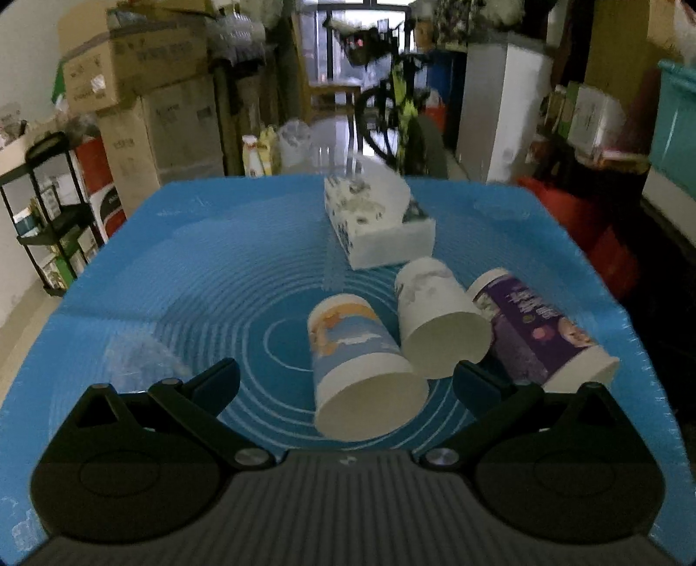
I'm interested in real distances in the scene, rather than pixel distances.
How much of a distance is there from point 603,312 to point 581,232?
743 millimetres

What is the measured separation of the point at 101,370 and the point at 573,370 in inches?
14.32

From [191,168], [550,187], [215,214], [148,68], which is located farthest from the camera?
[191,168]

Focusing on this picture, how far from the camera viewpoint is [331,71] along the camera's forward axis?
101.69 inches

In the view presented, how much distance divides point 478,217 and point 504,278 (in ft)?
0.716

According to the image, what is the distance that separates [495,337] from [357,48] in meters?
1.435

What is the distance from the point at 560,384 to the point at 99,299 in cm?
43.3

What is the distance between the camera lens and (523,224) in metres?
0.414

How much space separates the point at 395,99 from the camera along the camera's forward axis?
4.028 ft

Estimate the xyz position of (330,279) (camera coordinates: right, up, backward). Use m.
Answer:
(-0.018, 0.005, -0.320)

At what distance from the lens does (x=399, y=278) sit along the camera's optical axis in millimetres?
259

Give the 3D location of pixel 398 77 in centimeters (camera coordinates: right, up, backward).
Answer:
(20.6, 85.3, -113.7)

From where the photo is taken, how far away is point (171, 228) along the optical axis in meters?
0.399

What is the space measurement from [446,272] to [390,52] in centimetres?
137.8

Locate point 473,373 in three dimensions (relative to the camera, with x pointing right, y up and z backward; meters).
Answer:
(0.048, -0.034, -0.115)

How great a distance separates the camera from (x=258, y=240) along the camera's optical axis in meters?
0.371

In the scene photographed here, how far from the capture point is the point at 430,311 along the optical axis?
0.203m

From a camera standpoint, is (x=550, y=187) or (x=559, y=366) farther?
(x=550, y=187)

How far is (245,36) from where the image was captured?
1048mm

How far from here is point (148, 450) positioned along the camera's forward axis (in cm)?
5.4

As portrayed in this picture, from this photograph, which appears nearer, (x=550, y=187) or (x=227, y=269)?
(x=227, y=269)

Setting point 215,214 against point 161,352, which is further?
point 215,214

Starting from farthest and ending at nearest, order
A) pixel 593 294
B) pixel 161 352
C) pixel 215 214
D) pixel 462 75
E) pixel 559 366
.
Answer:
pixel 462 75 > pixel 215 214 > pixel 593 294 > pixel 161 352 > pixel 559 366
